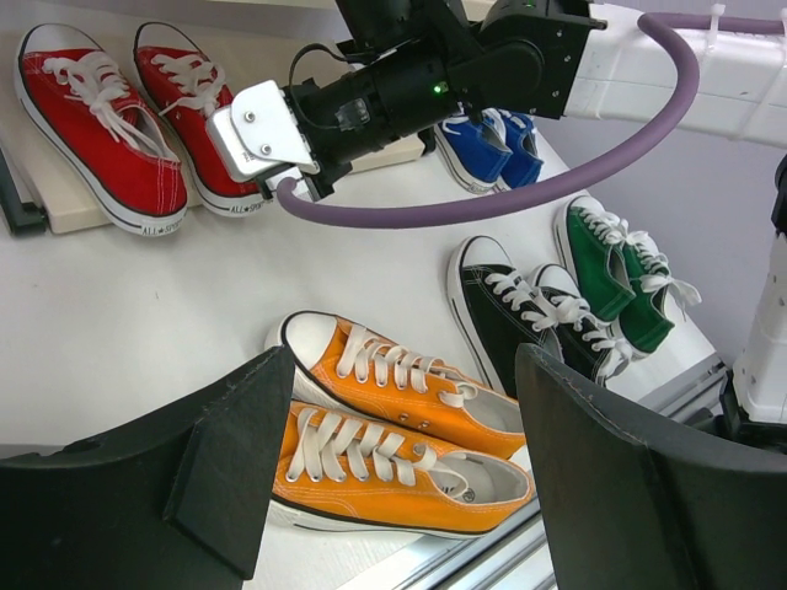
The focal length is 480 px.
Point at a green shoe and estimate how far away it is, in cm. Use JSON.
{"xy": [588, 234], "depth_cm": 69.0}
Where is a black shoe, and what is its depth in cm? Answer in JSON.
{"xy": [490, 298], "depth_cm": 53.0}
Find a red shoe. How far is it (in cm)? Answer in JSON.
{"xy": [75, 92], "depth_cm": 40.5}
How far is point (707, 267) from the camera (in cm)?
79.3
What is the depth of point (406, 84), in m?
0.304
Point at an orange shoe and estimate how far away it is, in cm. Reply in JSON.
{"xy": [351, 473], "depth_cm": 34.1}
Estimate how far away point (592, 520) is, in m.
0.088
